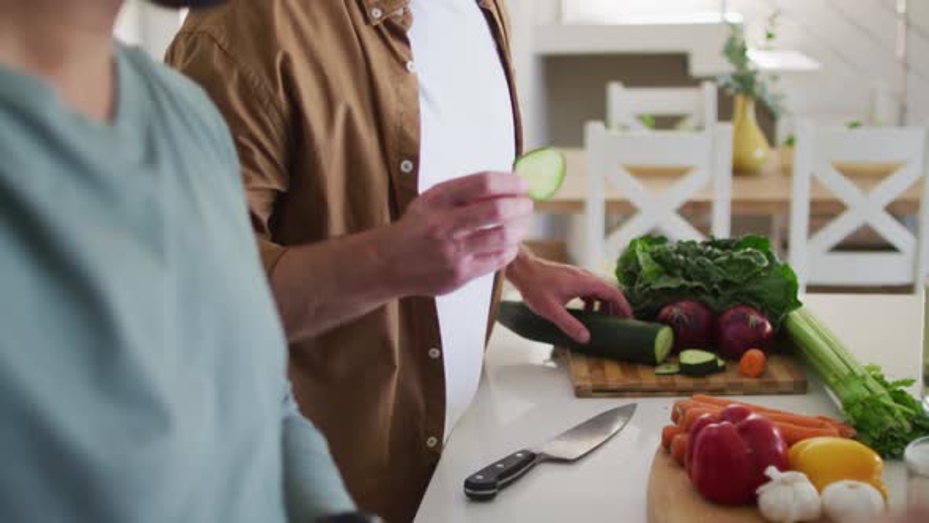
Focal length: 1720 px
The real width of the red bell pepper located at column 732, row 454 is roughly 0.3 feet.
The camera is separated from the red bell pepper located at column 732, row 454 by 6.3 feet.
The z-distance from the camera to the kitchen knife is 7.0 feet.
